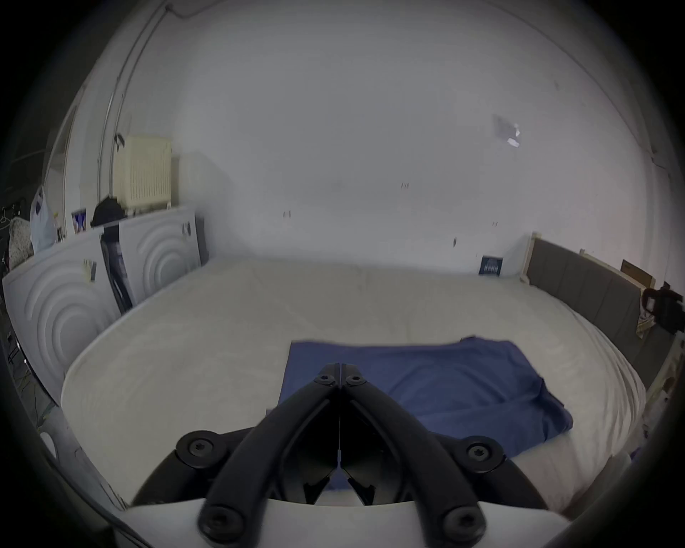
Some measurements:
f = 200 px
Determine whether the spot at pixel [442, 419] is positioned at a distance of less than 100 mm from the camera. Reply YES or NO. NO
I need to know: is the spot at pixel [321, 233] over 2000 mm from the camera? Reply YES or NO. NO
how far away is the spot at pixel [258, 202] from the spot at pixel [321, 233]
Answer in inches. 16.9 in
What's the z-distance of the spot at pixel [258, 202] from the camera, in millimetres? 1083 mm
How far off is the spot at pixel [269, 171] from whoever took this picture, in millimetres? 1013 mm
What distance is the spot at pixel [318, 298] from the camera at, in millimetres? 706 mm
